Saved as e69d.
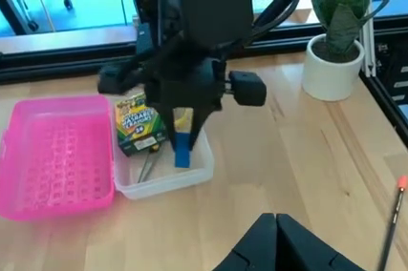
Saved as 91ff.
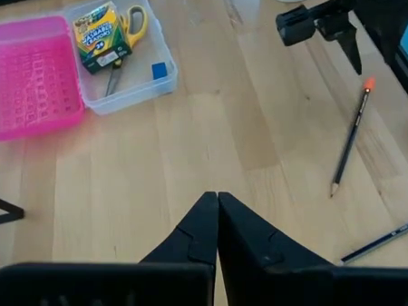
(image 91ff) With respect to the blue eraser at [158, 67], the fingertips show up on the right side of the frame.
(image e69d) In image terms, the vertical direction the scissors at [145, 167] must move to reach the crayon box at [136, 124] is up.
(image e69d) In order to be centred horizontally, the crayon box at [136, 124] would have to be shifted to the right.
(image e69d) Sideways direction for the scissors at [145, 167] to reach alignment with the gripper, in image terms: right.
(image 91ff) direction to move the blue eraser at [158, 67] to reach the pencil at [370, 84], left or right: right
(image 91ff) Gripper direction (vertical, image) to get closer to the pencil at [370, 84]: up.
